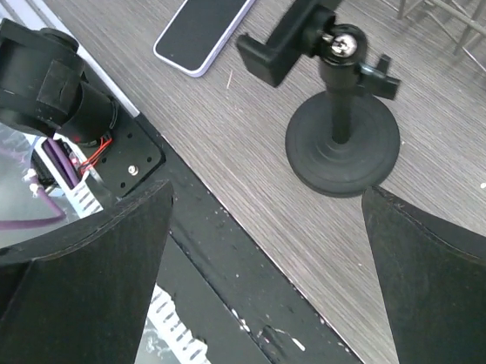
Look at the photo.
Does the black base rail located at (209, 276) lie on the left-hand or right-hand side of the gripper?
Left.
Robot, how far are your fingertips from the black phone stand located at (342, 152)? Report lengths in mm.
About 190 mm.
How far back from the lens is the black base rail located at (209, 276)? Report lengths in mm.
About 335 mm.
